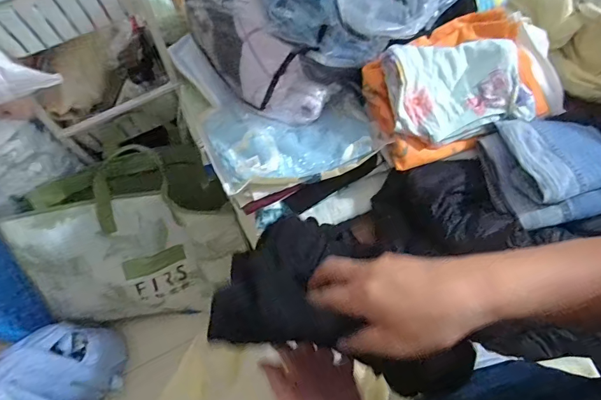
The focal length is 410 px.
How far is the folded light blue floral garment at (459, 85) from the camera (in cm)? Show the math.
Opposite edges: (388, 93), (532, 93)
True size ≈ 22.8 cm
Size in the image = 532 − 388 = 144 px
Distance from the camera = focal length × true size ÷ size in the image = 410 × 22.8 ÷ 144 = 64.9 cm
